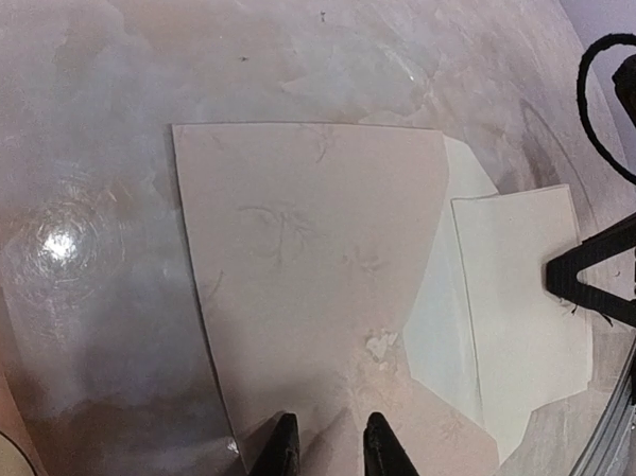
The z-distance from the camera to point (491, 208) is 16.0 cm.
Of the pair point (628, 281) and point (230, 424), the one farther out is point (628, 281).
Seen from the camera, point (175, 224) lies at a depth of 9.1 cm.
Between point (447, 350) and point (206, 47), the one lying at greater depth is point (447, 350).
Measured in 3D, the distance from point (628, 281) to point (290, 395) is 41.1 cm.
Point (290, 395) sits 9.8 cm from the camera.
